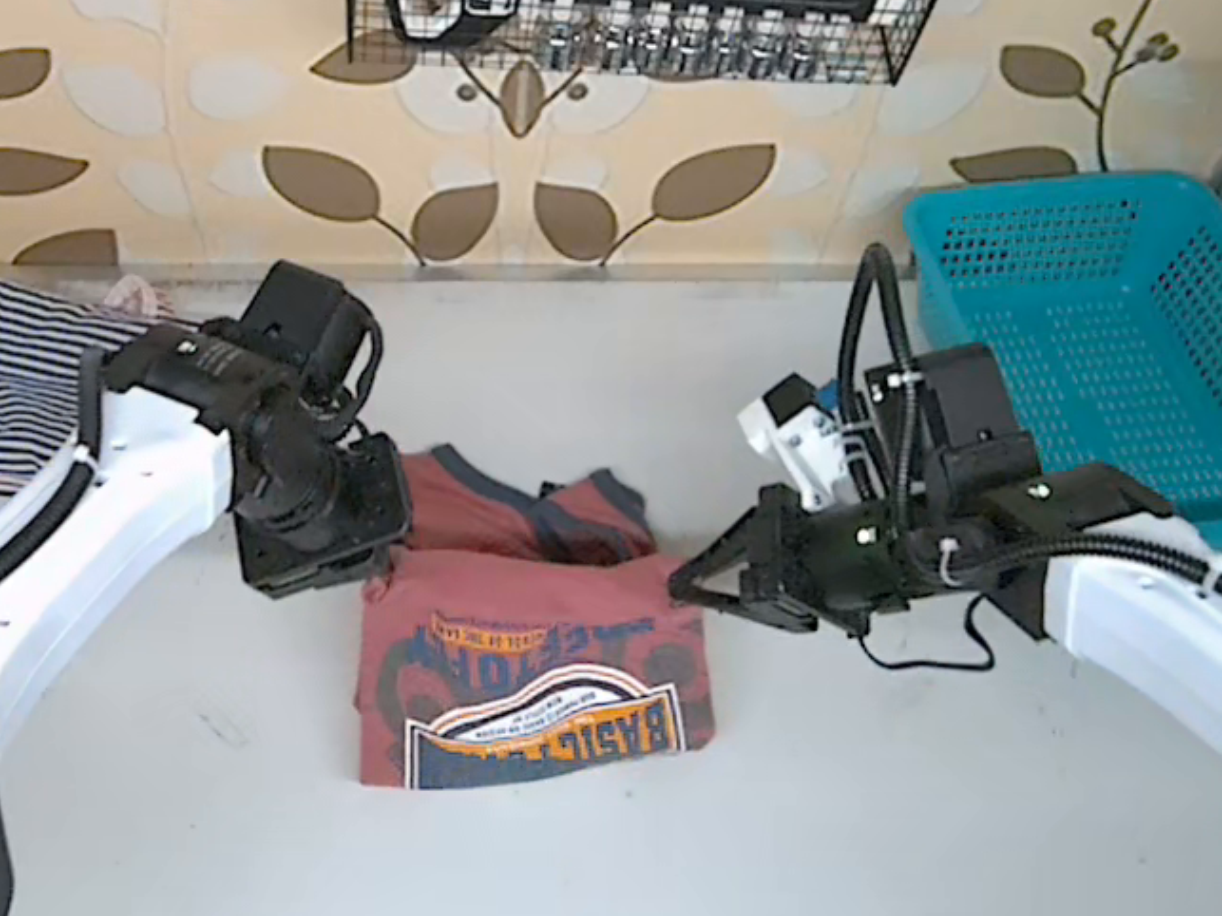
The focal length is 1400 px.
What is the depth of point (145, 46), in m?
1.09
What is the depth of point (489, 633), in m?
0.83
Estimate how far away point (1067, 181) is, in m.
1.19
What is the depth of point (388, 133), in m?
1.15
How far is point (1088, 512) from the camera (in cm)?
63.4
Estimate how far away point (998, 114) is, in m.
1.13
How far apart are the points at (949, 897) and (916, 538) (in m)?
0.33
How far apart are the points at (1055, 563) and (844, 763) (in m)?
0.37
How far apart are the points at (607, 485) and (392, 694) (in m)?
0.28
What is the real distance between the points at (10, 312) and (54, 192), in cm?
13.9
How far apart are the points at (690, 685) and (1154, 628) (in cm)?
34.2
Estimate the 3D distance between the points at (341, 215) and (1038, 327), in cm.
60.5
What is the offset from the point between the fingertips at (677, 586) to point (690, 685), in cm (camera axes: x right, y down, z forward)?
1.3, 6.5, 2.6
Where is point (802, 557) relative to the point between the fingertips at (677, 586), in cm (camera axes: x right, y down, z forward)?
5.3, -2.6, -8.8
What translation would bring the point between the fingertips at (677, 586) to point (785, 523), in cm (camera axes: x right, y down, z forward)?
4.4, -4.5, -8.7
